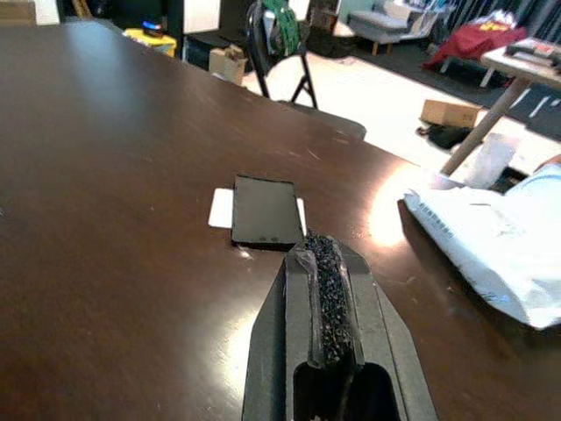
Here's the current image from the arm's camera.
does the camera sit more than 0.8 m from the surface at 248,146
True or false?

false

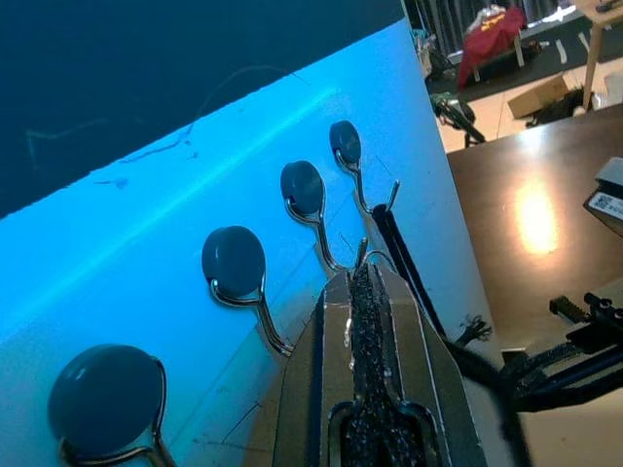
does the camera sit more than 0.032 m from the surface at 9,69
True or false?

true

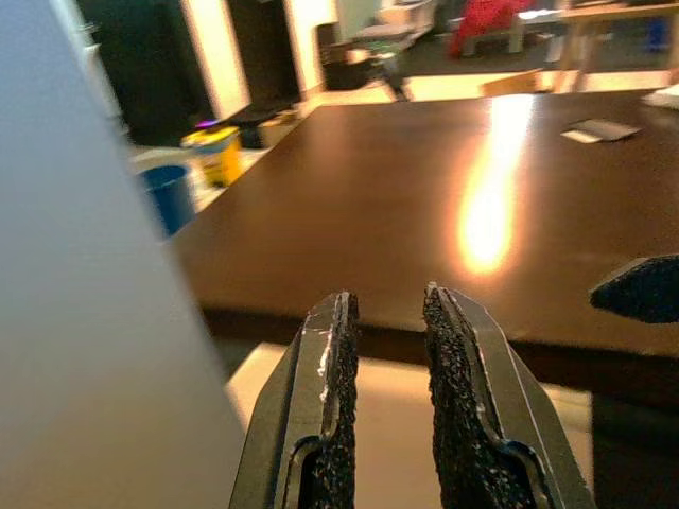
does the camera sit more than 0.03 m from the surface at 286,477
True or false?

true

